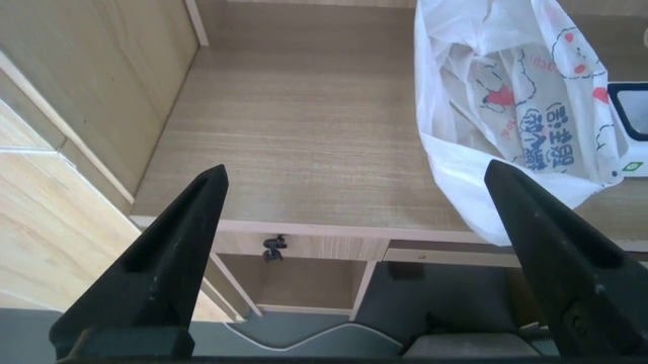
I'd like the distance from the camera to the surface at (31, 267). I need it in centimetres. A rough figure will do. About 61 cm
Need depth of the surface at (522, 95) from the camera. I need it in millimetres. About 484 mm
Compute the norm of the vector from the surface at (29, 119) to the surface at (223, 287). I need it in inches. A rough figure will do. About 22 in
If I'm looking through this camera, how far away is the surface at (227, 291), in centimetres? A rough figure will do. About 79 cm
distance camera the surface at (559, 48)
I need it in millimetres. About 426 mm
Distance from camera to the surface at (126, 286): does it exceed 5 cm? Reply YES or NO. YES
